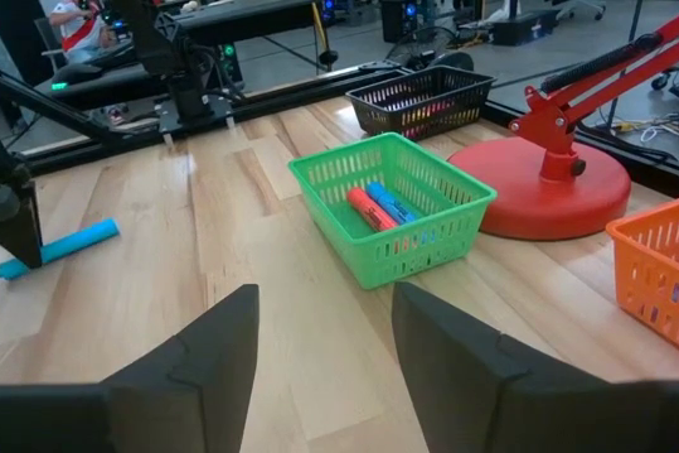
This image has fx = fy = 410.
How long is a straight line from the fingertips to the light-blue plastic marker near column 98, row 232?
approx. 15.7 inches
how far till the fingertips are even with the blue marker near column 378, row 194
approx. 10.8 inches
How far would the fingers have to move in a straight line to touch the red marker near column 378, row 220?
approx. 9.8 inches
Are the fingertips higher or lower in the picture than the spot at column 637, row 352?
higher
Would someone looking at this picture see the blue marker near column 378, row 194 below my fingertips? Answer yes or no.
no
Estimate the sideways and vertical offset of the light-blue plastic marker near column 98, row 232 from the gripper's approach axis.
8.6 inches to the left and 4.0 inches down
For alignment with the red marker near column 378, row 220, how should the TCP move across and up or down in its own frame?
2.5 inches to the right and 2.3 inches down
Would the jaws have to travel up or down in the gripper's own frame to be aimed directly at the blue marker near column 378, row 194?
down
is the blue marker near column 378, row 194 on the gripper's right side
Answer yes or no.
yes
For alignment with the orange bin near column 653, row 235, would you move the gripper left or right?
right
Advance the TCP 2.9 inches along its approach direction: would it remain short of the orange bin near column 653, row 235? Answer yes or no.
yes
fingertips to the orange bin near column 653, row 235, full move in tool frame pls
8.2 inches to the right, 1.3 inches down and 5.2 inches forward
